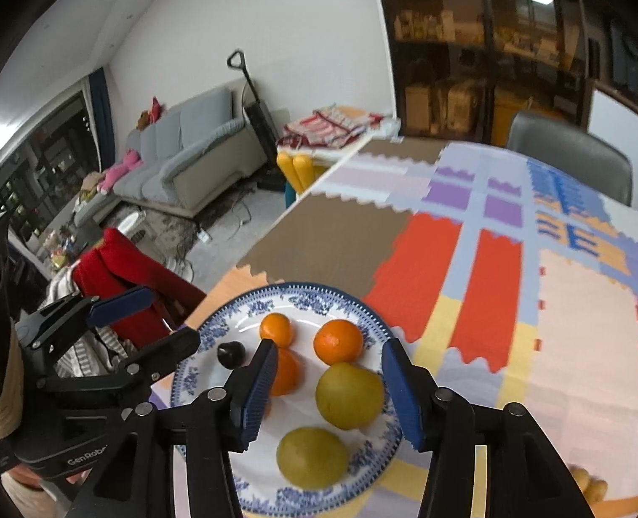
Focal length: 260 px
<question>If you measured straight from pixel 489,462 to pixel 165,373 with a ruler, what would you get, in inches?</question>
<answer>6</answer>
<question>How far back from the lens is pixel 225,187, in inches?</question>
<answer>72</answer>
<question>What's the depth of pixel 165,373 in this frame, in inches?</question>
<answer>4</answer>
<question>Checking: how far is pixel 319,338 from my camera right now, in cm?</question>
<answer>20</answer>
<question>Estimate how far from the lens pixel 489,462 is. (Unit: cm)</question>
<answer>5</answer>
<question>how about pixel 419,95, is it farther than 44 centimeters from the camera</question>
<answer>Yes</answer>
